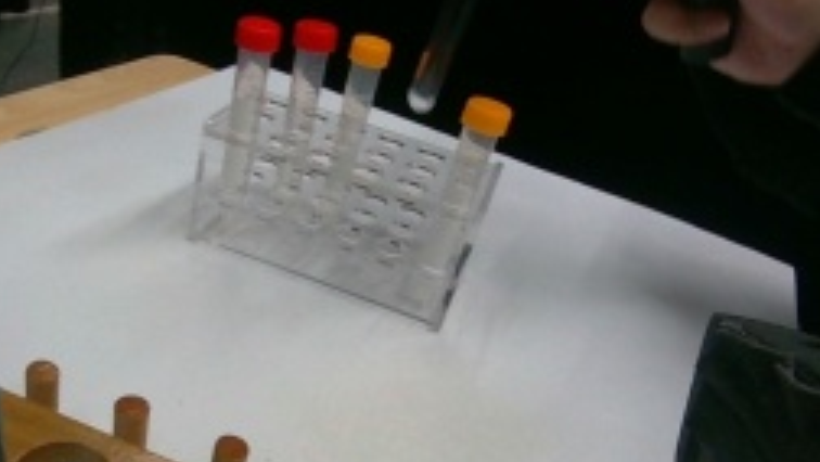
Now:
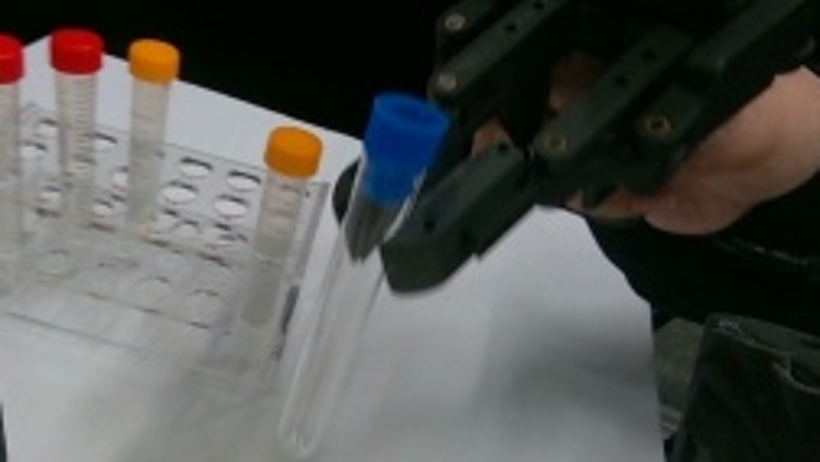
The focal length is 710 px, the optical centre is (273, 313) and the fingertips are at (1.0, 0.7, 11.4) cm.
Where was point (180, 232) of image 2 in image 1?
[378, 186]
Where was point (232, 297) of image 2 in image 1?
[416, 245]
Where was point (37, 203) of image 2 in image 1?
[264, 156]
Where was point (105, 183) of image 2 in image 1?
[317, 149]
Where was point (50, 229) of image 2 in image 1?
[270, 180]
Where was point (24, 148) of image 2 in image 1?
[261, 113]
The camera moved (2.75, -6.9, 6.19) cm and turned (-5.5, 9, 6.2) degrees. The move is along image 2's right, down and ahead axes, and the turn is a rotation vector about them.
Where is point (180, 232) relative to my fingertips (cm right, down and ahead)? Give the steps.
Same point in image 1: (378, 186)
Lens distortion: small
With the camera's turn undone = (378, 186) rotated by (5.5, -9, -6.2) degrees = (249, 111)
Disparity in y = 111 − 232 = -121 px
Pixels from centre = 111 − 313 = -202 px
Depth = (focal length × move down − pixels from centre × move ahead) / disparity = (710 × (-6.9) − (-202) × 6.19) / (-121) = (-4899 − (-1250.38)) / (-121) = -3648.62 / (-121) = 30.2 cm
Right of the camera = (x − centre x) × depth / focal length = (180 − 273) × 30.2 / 710 = -4.0 cm
Down from the camera = (y − centre y) × depth / focal length = (232 − 313) × 30.2 / 710 = -3.4 cm
Offset = (right, down, depth) − fingertips = (-4.0, -3.4, 30.2) − (1.0, 0.7, 11.4) = (-5.0, -4.1, 18.8) cm
Between the fingers? no
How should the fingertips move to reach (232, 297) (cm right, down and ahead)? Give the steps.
Same point in image 1: (416, 245)
Lens distortion: small
With the camera's turn undone = (416, 245) rotated by (5.5, -9, -6.2) degrees = (292, 168)
Disparity in y = 168 − 297 = -129 px
Pixels from centre = 168 − 313 = -145 px
Depth = (focal length × move down − pixels from centre × move ahead) / disparity = (710 × (-6.9) − (-145) × 6.19) / (-129) = (-4899 − (-897.55)) / (-129) = -4001.45 / (-129) = 31.0 cm
Right of the camera = (x − centre x) × depth / focal length = (232 − 273) × 31.0 / 710 = -1.8 cm
Down from the camera = (y − centre y) × depth / focal length = (297 − 313) × 31.0 / 710 = -0.7 cm
Offset = (right, down, depth) − fingertips = (-1.8, -0.7, 31.0) − (1.0, 0.7, 11.4) = (-2.8, -1.4, 19.6) cm
Between the fingers? no
